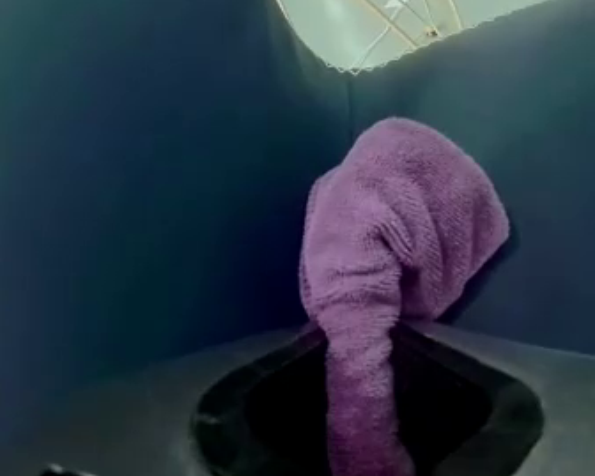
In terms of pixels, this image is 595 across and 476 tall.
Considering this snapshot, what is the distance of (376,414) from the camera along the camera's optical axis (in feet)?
0.320

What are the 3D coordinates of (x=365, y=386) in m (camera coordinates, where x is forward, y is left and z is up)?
(0.095, -0.023, -0.057)

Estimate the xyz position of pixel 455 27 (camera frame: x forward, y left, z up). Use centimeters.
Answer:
(52.5, -43.1, 59.6)

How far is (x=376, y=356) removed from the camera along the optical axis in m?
0.093

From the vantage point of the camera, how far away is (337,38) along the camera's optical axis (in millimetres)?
876

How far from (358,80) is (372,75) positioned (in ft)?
0.034

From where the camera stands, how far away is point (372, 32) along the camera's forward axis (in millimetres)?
747

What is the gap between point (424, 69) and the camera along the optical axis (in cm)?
12.7

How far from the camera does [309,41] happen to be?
1008mm

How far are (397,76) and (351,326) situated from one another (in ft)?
0.477

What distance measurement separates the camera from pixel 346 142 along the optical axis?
0.147 m

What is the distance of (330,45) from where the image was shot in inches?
35.26

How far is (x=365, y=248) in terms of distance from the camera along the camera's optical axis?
0.294 feet

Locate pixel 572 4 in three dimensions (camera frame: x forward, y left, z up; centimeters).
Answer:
(6.2, -14.7, 12.5)
